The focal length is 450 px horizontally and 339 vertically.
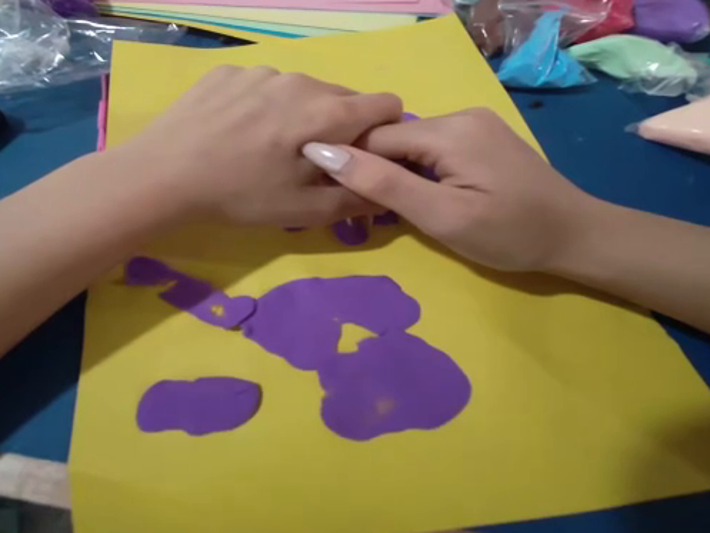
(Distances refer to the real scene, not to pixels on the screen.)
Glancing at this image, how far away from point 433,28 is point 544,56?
69mm

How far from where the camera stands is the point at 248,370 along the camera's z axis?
0.571ft

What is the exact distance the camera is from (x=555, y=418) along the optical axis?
177 mm

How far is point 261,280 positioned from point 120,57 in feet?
0.615

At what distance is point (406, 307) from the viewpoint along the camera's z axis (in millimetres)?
190

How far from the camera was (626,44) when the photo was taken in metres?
0.234

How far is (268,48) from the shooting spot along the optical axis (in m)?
0.236

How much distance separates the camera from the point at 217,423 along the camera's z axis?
0.545ft

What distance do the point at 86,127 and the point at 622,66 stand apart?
1.001 ft

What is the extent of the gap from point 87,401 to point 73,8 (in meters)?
0.298

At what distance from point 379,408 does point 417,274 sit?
63mm

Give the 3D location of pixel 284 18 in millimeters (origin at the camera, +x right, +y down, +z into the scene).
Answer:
(-44, -213, 255)

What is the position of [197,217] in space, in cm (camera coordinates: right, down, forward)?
(-5.4, -2.2, 15.0)

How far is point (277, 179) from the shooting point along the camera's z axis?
151 millimetres

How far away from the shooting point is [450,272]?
7.75 inches

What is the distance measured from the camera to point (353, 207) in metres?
0.167

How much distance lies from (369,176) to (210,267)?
88mm

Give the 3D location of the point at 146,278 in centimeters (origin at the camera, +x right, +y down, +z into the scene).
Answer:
(-8.5, 0.7, 18.3)
